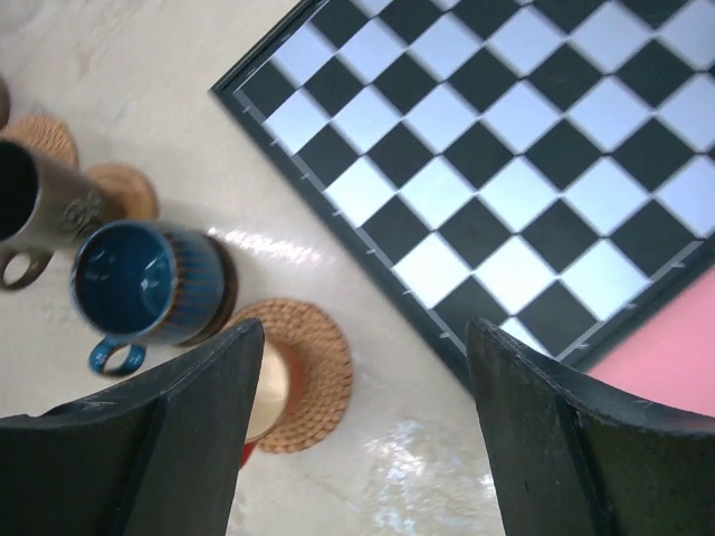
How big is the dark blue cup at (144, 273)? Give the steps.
Real size ~ 8.0 cm
Edge pixels: (131, 221), (163, 344)
Size in pixels = sqrt((163 - 131)**2 + (344 - 221)**2) = 127 px
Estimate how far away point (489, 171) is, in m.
0.276
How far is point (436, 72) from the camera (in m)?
0.290
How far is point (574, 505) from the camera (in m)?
0.072
